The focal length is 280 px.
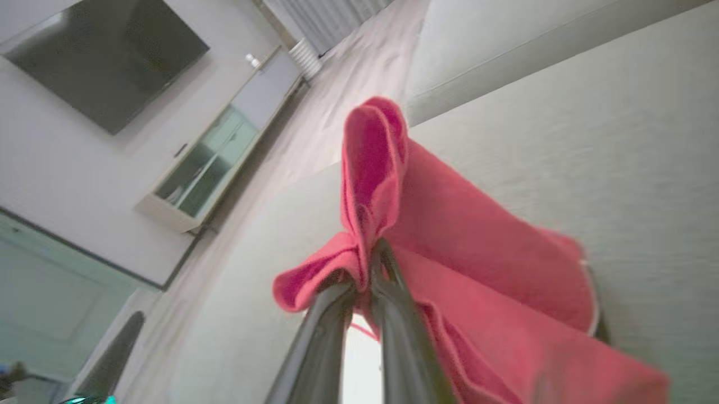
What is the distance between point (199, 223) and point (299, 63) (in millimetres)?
2076

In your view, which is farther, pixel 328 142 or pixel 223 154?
pixel 223 154

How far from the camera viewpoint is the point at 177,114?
2.248 metres

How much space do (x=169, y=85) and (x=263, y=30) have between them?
4.876ft

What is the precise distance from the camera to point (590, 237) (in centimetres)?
18.1

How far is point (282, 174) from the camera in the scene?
1913 millimetres

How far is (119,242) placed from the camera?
6.096 feet

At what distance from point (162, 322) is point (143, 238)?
63.1cm

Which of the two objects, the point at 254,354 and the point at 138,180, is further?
the point at 138,180

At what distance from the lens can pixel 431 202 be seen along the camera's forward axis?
126 mm

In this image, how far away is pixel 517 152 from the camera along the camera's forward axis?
0.260 metres

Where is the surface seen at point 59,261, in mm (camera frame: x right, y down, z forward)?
(-2304, 290, 2020)

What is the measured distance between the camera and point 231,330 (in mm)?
423

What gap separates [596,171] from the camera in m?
0.202

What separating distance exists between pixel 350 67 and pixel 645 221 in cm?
268.2

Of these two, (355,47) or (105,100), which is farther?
(355,47)

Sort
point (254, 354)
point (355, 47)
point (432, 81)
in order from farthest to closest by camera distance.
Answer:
point (355, 47), point (432, 81), point (254, 354)

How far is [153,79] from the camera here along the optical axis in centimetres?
207.0

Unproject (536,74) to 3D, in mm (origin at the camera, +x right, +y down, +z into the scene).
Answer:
(214, -181, 328)

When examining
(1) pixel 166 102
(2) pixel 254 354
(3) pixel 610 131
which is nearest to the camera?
(3) pixel 610 131

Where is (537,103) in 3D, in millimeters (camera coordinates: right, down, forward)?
(188, -128, 288)

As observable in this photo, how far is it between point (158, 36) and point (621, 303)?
3.073 meters

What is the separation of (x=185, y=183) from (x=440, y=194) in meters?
2.230
